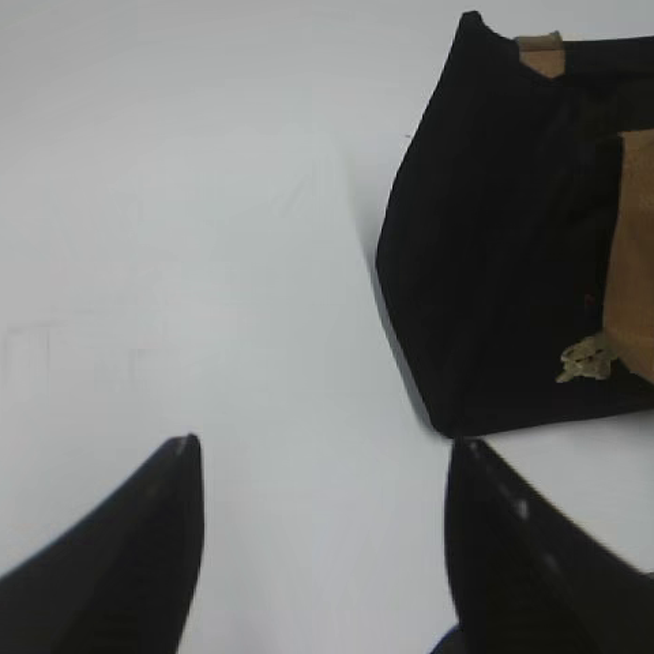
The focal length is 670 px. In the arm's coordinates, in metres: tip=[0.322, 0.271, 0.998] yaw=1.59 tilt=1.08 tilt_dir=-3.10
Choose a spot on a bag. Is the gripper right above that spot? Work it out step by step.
Bag: at (562, 259)
Where the gripper would land: (335, 644)
Gap right in the picture ~ 0.065 m
Gap up in the picture ~ 0.080 m
Picture right, in the arm's axes = (cos(yaw), sin(yaw)) = (cos(1.59), sin(1.59)) = (-0.019, 1.000)
Picture up, in the arm's axes = (-sin(yaw), cos(yaw)) = (-1.000, -0.019)
Move = gap right * picture right + gap up * picture up = 0.065 * (-0.019, 1.000) + 0.080 * (-1.000, -0.019) = (-0.081, 0.063) m
Goal = tip + move = (0.322, 0.271) + (-0.081, 0.063) = (0.241, 0.334) m
Length of the move = sqrt((-0.081)**2 + 0.063**2) = 0.103 m
Lined up (within 0.02 m)? 0.103 >= 0.02, so no
